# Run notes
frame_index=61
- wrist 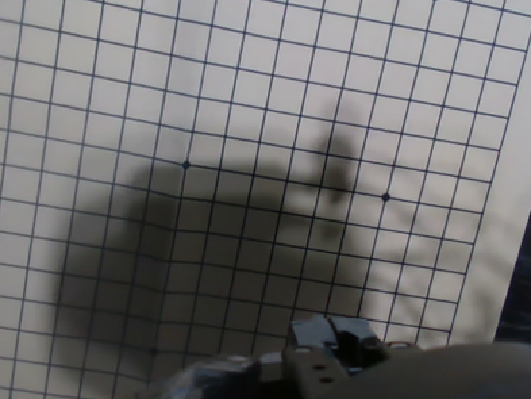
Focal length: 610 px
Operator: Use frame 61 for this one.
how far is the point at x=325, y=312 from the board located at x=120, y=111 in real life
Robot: 20.1 centimeters
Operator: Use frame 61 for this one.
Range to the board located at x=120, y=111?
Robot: 39.3 centimeters
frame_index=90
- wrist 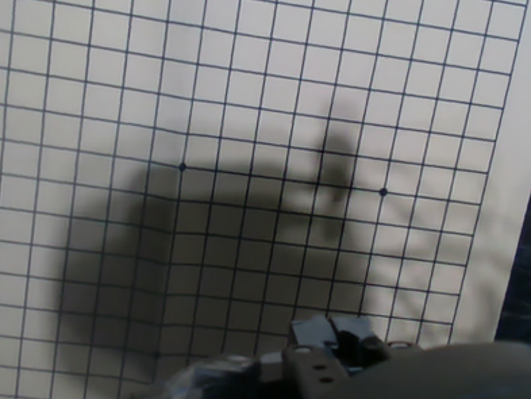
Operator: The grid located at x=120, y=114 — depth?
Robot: 39.3 centimeters
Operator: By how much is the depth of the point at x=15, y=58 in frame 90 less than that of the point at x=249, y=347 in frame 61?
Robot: 6.4 centimeters
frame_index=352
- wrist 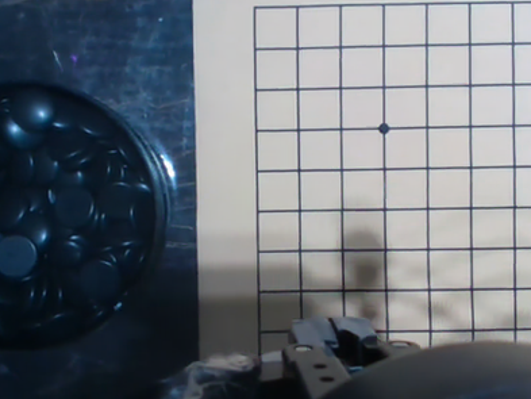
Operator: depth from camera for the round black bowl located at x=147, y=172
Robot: 29.3 centimeters
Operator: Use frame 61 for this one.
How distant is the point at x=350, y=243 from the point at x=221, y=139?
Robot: 11.6 centimeters
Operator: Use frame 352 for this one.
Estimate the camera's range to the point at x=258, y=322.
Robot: 34.4 centimeters
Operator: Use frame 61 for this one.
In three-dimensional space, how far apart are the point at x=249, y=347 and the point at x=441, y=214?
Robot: 16.5 centimeters
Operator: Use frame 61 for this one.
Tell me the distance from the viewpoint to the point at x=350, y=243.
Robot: 43.4 centimeters
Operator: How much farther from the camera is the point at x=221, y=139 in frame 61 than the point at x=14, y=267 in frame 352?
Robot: 11.8 centimeters
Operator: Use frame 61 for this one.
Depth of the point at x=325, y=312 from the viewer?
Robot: 44.2 centimeters
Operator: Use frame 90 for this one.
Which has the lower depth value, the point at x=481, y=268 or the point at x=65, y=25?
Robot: the point at x=65, y=25
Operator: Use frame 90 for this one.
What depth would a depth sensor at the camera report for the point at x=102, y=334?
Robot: 42.3 centimeters
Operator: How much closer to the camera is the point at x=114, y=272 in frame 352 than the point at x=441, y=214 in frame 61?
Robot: 14.1 centimeters
